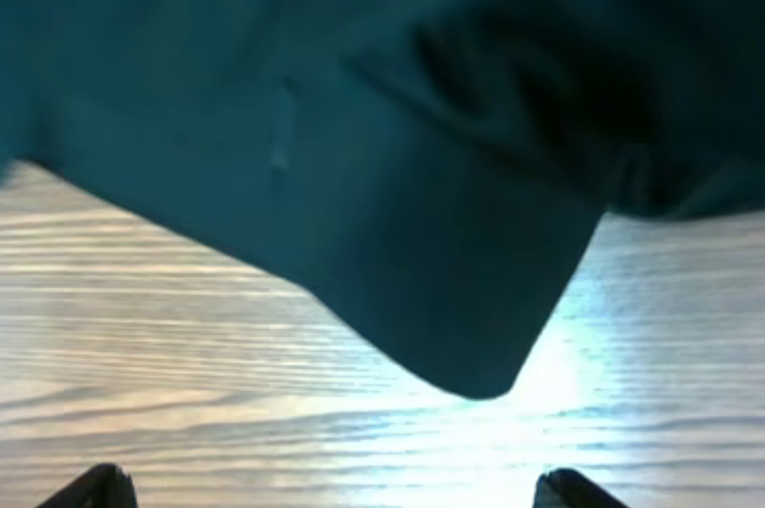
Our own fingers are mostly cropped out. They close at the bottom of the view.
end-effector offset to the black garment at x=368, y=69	right 9 millimetres / up 40 millimetres / forward 105 millimetres
